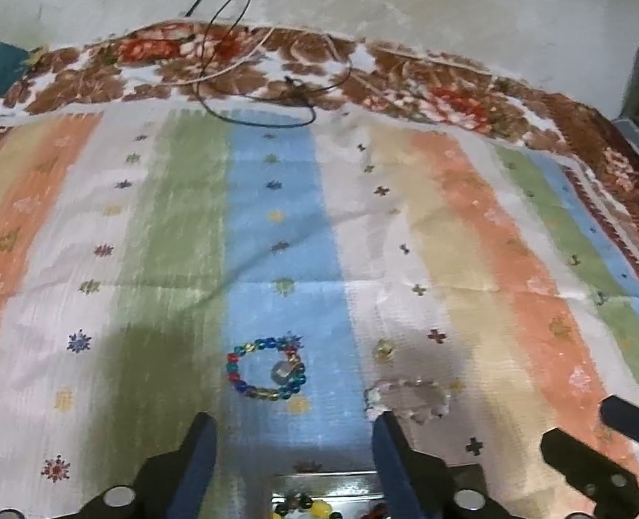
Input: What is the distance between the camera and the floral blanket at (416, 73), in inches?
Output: 32.9 inches
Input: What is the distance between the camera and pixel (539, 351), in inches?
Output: 15.3 inches
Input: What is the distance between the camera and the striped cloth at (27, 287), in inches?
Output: 12.5 inches
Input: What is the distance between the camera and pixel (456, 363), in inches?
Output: 13.8 inches
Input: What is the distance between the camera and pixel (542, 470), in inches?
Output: 11.1 inches
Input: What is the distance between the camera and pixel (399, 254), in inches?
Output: 17.3 inches
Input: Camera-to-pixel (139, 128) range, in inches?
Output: 21.8 inches
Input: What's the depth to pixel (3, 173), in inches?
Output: 17.4 inches
